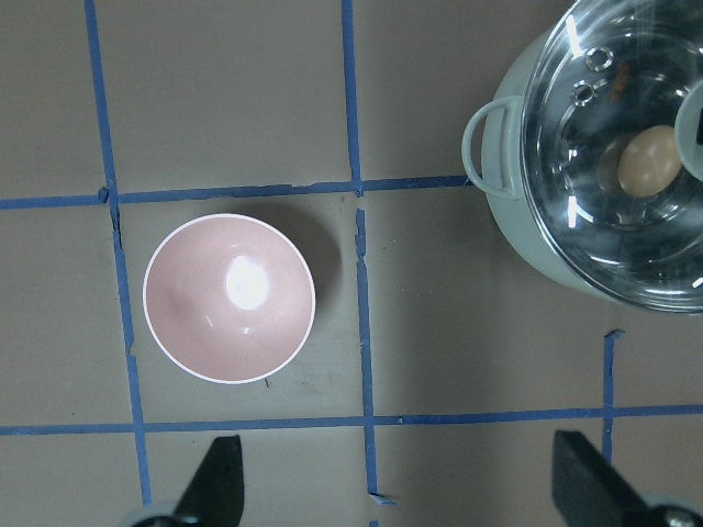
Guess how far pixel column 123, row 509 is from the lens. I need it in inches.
21.6 inches
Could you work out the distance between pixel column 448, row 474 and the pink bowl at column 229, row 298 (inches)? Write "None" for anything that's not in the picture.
11.4 inches
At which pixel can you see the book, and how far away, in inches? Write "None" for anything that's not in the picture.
None
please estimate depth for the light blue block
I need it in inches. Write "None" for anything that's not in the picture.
None
